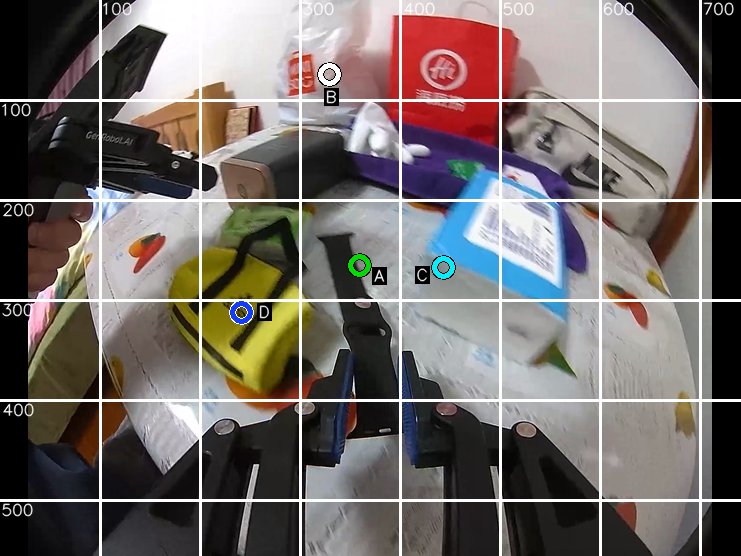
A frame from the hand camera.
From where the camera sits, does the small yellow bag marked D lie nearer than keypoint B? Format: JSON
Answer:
{"value": true}
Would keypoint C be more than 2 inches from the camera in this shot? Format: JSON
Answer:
{"value": true}
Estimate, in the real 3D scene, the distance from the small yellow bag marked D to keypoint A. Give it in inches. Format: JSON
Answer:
{"value_in": 3.8}
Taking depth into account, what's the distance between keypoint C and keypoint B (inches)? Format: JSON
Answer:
{"value_in": 18.9}
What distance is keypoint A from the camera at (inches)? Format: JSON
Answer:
{"value_in": 8.1}
